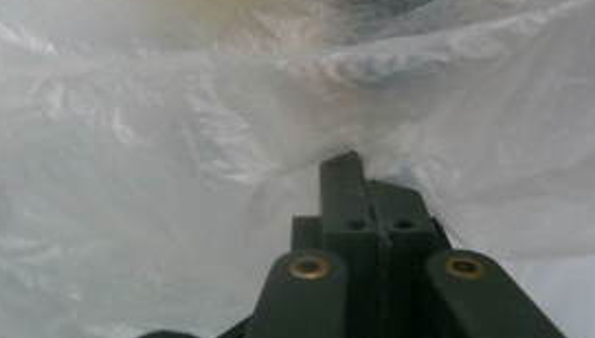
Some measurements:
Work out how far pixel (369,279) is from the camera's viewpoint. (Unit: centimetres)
I'd say 8.0 cm.

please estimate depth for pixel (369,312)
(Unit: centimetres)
I'd say 8.0 cm.

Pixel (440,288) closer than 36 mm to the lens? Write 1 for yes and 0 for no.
0

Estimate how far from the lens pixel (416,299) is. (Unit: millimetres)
About 78 mm from the camera.

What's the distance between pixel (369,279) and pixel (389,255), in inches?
About 0.2 in, straight-line.

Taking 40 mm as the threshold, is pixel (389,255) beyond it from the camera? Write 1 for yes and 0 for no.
1

